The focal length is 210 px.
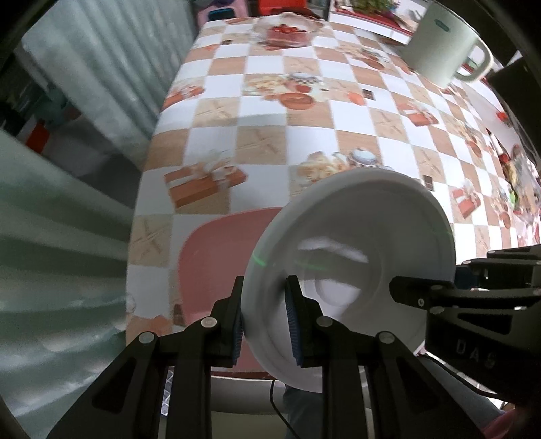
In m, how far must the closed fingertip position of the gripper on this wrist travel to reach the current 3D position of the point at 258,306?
0.035

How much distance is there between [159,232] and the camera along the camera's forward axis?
0.723ft

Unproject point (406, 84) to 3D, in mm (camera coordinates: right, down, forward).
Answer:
(294, -303, 278)

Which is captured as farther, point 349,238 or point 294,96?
point 294,96

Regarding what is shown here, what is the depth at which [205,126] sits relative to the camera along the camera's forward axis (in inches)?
9.83

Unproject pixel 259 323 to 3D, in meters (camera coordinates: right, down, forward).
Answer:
(-0.003, 0.046, 0.095)

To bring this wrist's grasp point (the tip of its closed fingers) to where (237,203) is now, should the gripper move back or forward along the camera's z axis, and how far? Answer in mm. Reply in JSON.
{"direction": "forward", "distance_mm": 98}

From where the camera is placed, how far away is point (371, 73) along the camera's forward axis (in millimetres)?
279

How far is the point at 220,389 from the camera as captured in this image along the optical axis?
2.055ft

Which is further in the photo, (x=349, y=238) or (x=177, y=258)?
(x=177, y=258)

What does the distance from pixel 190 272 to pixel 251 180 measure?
12.3 centimetres

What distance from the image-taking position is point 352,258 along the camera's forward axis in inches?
5.44

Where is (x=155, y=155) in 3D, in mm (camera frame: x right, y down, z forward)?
(-151, -101, 242)

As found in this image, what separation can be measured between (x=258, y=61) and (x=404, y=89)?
0.290m

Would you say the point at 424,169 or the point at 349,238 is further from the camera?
the point at 424,169

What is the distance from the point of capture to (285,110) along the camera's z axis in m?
0.255

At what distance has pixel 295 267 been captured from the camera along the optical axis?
0.440 feet

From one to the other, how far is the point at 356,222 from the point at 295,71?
29.8 cm

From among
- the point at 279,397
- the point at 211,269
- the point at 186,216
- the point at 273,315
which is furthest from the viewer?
the point at 279,397

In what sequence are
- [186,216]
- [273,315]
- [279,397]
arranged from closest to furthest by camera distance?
[273,315]
[186,216]
[279,397]

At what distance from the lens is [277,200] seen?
229mm

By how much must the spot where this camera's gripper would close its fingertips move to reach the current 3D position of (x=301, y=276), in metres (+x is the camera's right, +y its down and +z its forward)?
(0.024, -0.003, 0.007)

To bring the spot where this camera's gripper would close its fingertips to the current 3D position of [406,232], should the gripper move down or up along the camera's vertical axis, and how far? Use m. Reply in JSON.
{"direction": "up", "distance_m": 0.033}

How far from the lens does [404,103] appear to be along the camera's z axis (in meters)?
0.265

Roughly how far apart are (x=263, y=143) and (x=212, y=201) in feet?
0.314

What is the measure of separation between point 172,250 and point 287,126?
0.686 feet

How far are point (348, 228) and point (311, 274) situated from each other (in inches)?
1.58
